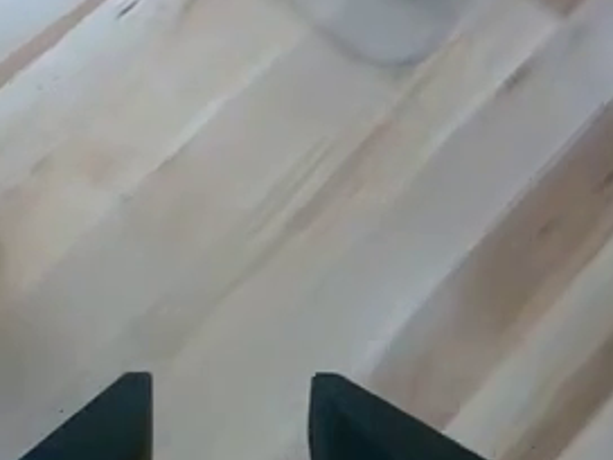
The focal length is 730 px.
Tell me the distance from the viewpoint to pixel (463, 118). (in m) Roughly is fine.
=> about 0.39 meters
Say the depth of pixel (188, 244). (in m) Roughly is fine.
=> about 0.35 meters
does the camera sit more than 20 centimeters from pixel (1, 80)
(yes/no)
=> yes
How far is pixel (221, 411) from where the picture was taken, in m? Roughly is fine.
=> about 0.32 meters
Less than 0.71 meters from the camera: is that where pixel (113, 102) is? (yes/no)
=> yes
